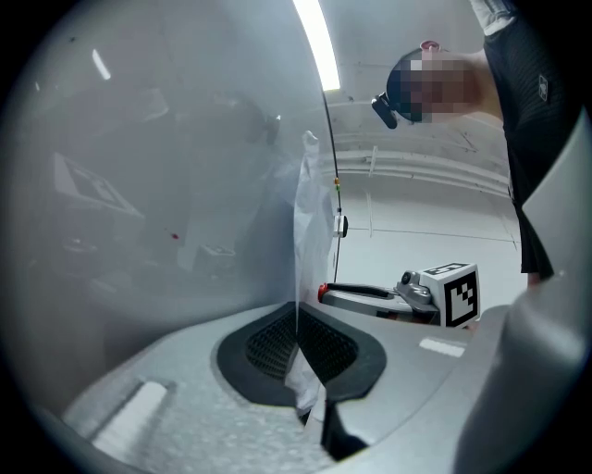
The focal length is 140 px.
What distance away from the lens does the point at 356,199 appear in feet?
6.173

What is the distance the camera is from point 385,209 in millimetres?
1663

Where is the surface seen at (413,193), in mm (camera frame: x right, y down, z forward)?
(1709, -606, 1646)

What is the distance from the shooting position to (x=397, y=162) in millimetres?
1352

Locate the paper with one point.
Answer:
[308,214]

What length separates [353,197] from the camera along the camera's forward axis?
1912 millimetres

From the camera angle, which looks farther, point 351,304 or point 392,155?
point 392,155

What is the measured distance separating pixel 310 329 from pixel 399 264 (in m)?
1.618

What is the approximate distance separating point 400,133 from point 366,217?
1357 millimetres

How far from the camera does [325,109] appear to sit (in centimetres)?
34.4

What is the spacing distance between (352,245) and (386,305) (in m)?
1.513

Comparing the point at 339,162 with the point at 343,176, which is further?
the point at 343,176

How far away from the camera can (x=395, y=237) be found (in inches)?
56.41

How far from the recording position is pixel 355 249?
1496 millimetres

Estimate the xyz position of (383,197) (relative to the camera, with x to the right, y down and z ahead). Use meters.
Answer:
(1.245, -0.538, 1.765)

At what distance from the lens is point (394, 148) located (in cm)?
157.8

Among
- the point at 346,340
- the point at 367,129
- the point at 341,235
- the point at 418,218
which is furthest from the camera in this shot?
the point at 367,129

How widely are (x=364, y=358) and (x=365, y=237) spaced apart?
1698mm
